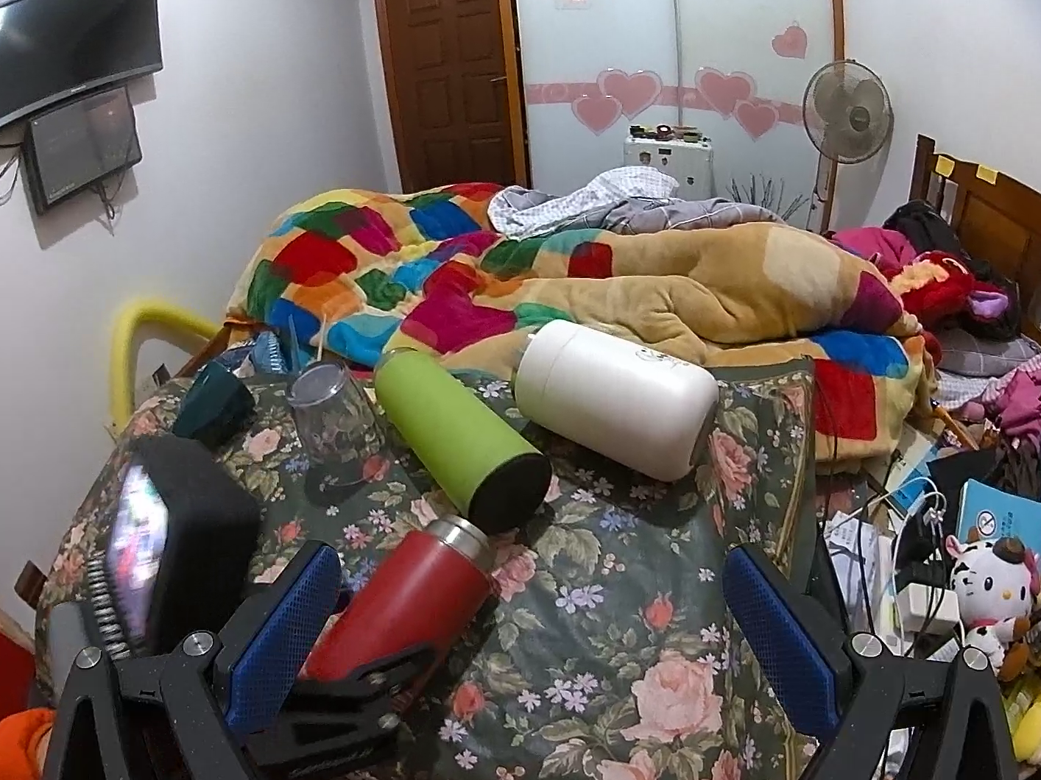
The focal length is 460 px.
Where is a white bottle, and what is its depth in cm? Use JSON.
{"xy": [624, 400], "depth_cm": 28.8}
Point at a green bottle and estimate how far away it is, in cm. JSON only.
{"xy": [494, 477], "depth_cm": 27.0}
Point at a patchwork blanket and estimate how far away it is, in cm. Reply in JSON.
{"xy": [367, 274], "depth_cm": 82.2}
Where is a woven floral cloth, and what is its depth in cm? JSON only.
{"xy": [604, 699], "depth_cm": 21.9}
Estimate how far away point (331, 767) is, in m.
0.11
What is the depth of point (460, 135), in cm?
238.8
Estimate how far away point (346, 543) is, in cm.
31.1
